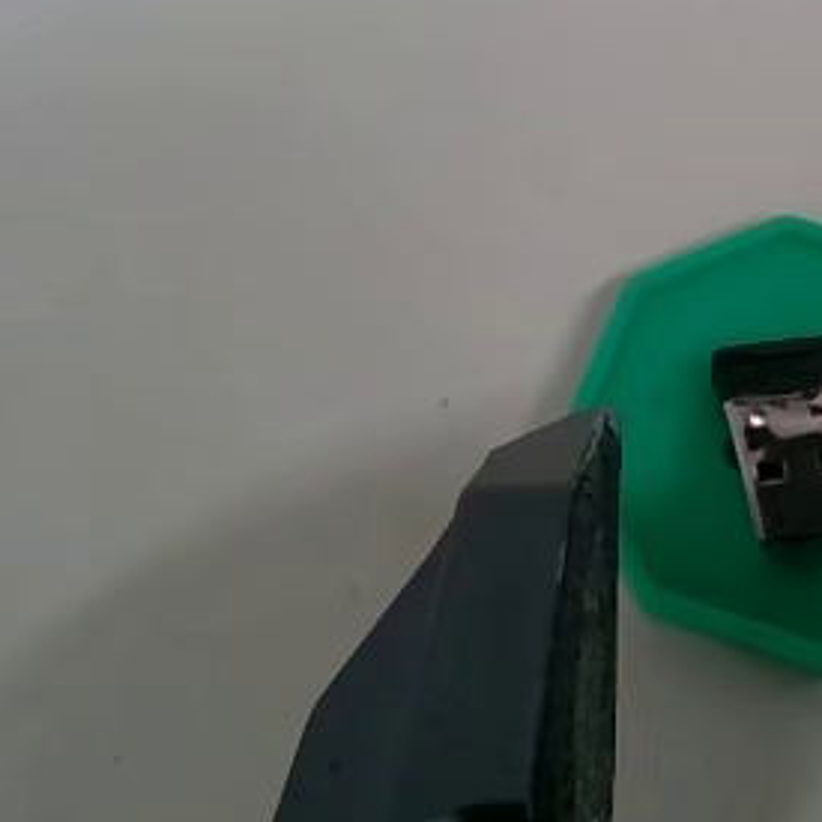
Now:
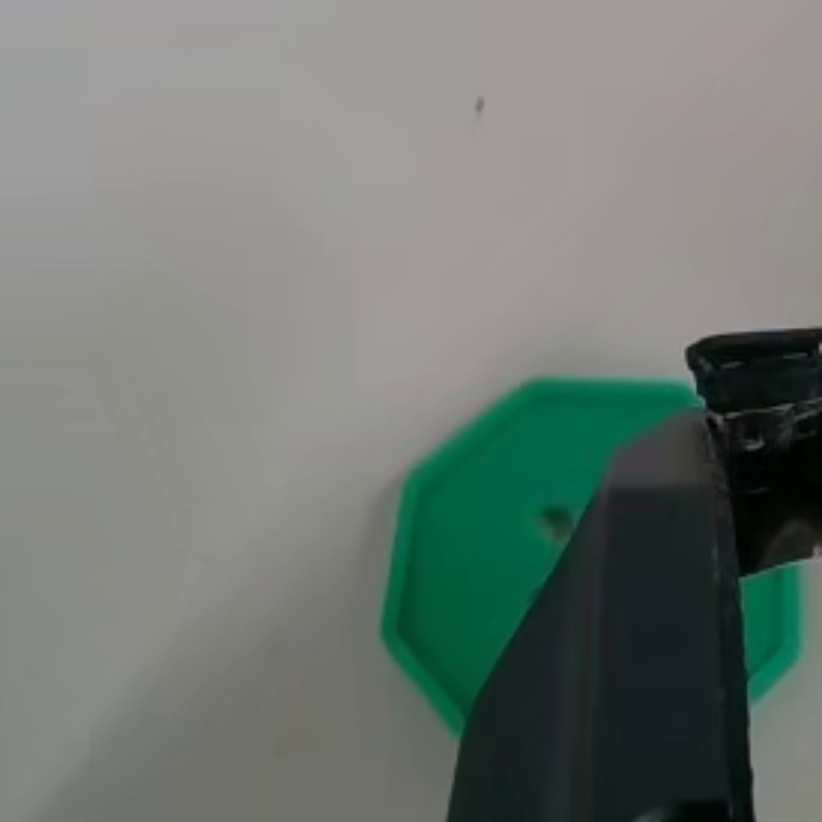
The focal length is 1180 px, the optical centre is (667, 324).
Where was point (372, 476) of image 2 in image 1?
[586, 272]
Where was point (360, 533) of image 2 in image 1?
[560, 327]
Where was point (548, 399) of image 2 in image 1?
[796, 239]
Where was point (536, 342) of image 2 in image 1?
[795, 181]
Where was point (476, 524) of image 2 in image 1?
[689, 350]
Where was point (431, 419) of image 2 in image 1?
[664, 231]
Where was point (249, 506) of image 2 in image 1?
[450, 269]
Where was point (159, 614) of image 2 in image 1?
[332, 352]
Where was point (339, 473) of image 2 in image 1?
[552, 260]
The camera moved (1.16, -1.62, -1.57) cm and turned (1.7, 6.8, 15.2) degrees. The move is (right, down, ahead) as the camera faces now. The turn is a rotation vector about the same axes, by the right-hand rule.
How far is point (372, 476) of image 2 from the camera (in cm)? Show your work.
In image 1: (586, 272)
Lens distortion: small
Corrected for the turn = (586, 272) rotated by (-1.7, -6.8, -15.2) degrees = (439, 348)
Shift in y = 348 - 476 = -128 px
Pixels from centre = 348 - 324 = 24 px
Depth = (focal length × move down - pixels from centre × move ahead) / shift = (1180 × (-1.62) - 24 × (-1.57)) / (-128) = (-1911.6 - (-37.68)) / (-128) = -1873.92 / (-128) = 14.6 cm
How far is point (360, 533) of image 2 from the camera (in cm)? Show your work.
In image 1: (560, 327)
Lens distortion: small
Corrected for the turn = (560, 327) rotated by (-1.7, -6.8, -15.2) degrees = (427, 409)
Shift in y = 409 - 533 = -124 px
Pixels from centre = 409 - 324 = 85 px
Depth = (focal length × move down - pixels from centre × move ahead) / shift = (1180 × (-1.62) - 85 × (-1.57)) / (-124) = (-1911.6 - (-133.45)) / (-124) = -1778.15 / (-124) = 14.3 cm
